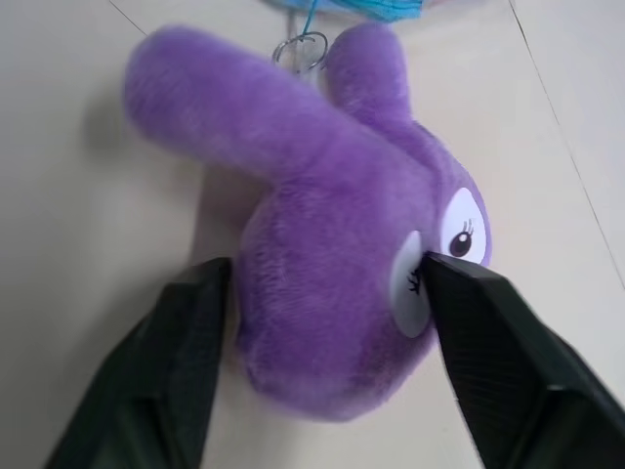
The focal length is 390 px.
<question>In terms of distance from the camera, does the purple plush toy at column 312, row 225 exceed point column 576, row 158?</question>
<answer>No.</answer>
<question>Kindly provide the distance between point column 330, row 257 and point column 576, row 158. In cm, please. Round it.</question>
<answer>About 23 centimeters.</answer>
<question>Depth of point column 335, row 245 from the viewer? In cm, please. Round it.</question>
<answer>About 9 centimeters.</answer>
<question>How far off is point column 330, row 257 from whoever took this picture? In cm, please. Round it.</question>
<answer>About 9 centimeters.</answer>
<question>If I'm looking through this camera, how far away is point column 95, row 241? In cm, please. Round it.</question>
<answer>About 10 centimeters.</answer>
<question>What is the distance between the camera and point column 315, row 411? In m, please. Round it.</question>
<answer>About 0.09 meters.</answer>
